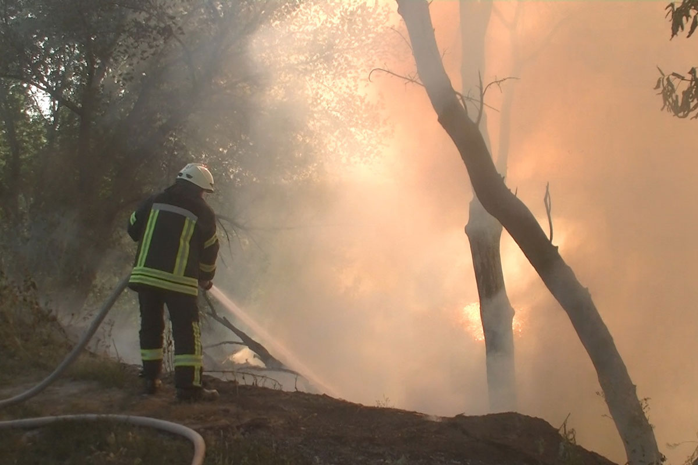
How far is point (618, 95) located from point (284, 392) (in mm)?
12608

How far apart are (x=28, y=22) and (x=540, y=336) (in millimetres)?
12677

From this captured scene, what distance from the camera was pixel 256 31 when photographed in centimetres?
1064

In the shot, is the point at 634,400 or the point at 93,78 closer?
the point at 634,400

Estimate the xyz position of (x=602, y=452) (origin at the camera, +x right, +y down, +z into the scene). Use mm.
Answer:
(4870, 4223, 13492)

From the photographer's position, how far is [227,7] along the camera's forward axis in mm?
10273

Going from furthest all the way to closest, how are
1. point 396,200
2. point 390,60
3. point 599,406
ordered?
point 396,200
point 599,406
point 390,60

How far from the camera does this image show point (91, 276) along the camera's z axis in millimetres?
10352

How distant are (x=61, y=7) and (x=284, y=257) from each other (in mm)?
11501

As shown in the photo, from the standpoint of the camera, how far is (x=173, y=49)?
406 inches

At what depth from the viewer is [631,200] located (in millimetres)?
15789

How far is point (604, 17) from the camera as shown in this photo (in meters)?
13.9

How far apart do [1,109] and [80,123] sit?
4.36 feet

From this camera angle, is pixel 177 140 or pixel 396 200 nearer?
pixel 177 140

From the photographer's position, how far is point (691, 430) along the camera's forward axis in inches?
604

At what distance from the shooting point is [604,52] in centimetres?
1448

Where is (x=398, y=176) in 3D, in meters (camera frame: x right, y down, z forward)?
(1.28, -1.45, 18.12)

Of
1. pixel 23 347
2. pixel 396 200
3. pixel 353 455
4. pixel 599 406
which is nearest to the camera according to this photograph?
pixel 353 455

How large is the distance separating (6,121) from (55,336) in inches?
212

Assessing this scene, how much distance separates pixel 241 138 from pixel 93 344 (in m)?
4.07

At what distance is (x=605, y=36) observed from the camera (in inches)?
562

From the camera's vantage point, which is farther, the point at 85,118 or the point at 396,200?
the point at 396,200

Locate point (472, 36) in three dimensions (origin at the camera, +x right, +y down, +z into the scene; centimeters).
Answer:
(196, -311, 1119)
